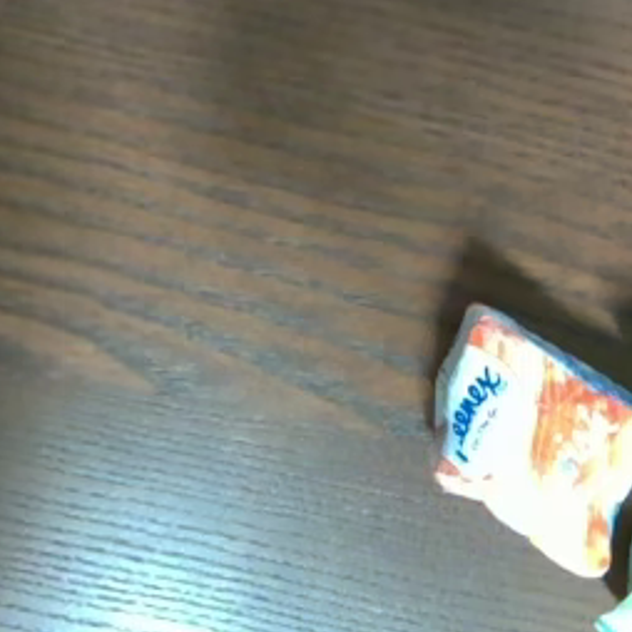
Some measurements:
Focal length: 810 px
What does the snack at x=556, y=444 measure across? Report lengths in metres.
About 0.058 m
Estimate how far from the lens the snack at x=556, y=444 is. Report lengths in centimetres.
About 21.6 cm
